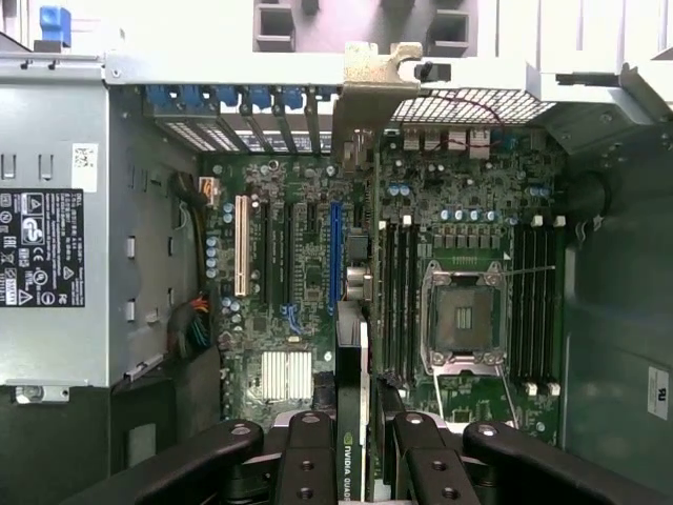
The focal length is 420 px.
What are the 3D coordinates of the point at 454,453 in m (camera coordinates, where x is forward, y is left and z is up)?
(0.088, -0.026, -0.042)

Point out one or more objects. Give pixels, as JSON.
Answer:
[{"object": "gpu", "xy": [363, 389]}, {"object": "NVIDIA label", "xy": [348, 469]}]

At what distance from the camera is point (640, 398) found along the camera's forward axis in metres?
0.275

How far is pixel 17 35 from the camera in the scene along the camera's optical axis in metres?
0.388

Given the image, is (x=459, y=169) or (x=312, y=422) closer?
(x=312, y=422)

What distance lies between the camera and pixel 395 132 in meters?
0.341

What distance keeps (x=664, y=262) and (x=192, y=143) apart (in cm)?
33.9

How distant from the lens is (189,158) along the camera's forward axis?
1.121ft

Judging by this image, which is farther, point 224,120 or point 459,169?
point 459,169

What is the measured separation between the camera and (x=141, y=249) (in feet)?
0.861

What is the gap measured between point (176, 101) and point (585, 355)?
366mm

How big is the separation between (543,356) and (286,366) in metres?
0.231

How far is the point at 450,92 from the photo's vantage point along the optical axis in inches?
9.57

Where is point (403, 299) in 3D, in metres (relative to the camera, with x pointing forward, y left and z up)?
(0.370, -0.060, -0.037)

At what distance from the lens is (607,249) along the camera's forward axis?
31.6 cm

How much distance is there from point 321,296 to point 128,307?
16.6 centimetres

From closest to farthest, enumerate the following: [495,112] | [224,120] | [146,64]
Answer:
[146,64] → [224,120] → [495,112]

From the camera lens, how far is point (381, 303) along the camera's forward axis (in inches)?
14.54
